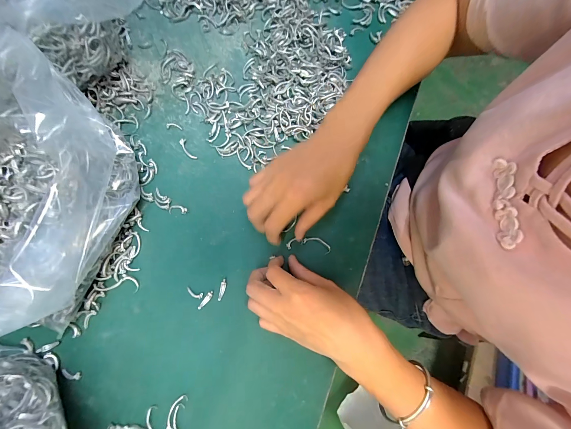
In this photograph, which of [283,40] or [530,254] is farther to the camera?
[283,40]

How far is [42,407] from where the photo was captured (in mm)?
222

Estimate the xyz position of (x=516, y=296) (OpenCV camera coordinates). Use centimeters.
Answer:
(15.9, 5.6, 17.5)

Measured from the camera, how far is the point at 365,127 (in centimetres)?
24.2

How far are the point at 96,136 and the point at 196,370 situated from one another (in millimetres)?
274

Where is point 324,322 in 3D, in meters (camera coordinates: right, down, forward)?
(0.034, 0.094, 0.222)

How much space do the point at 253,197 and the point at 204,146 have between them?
123 millimetres

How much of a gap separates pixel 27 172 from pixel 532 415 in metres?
0.47

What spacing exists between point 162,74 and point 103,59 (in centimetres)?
6.4

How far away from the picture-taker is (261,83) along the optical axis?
0.34m

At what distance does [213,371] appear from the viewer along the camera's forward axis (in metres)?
0.27

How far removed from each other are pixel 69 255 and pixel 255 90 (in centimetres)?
28.1

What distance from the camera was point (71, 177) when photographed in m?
0.25

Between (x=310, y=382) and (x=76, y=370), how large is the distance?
0.803 feet

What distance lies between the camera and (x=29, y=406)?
8.51 inches

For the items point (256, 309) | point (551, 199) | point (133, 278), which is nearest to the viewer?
point (551, 199)

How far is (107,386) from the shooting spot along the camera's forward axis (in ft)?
0.85

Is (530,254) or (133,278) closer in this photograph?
(530,254)

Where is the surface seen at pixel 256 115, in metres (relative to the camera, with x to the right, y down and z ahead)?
(-0.037, -0.129, 0.329)

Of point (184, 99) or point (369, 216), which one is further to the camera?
point (184, 99)

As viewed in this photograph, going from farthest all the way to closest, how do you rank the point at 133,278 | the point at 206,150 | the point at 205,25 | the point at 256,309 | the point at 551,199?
the point at 205,25 → the point at 206,150 → the point at 133,278 → the point at 256,309 → the point at 551,199

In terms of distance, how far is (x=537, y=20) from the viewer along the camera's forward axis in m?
0.21

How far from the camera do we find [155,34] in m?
0.36
